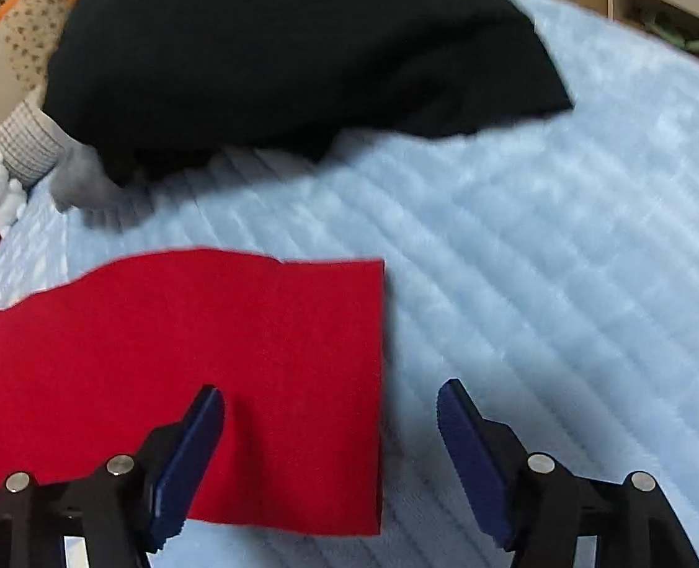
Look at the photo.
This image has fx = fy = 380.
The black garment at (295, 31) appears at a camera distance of 14.7 centimetres.
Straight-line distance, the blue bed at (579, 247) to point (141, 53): 22.0 centimetres.
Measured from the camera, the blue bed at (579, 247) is 12.6 centimetres away.
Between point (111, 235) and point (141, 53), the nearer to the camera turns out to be point (141, 53).
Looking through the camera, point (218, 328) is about 14.8 centimetres away.
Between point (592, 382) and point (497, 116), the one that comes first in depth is point (592, 382).
